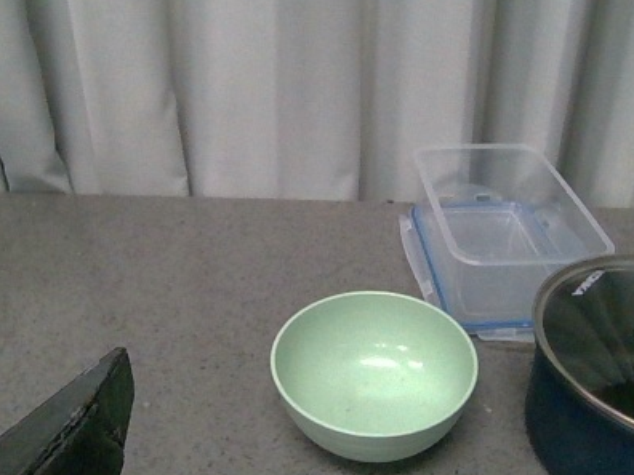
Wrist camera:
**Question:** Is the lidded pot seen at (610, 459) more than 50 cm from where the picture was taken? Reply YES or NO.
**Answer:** NO

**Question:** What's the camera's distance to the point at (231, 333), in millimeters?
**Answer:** I'd estimate 522 mm.

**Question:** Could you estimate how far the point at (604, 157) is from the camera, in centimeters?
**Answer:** The point at (604, 157) sits about 67.7 cm away.

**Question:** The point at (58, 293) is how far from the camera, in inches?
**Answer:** Around 22.6 in.

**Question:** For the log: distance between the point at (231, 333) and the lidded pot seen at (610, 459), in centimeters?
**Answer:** Straight line: 29.3 cm.

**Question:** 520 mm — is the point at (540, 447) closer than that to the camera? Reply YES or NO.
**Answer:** YES

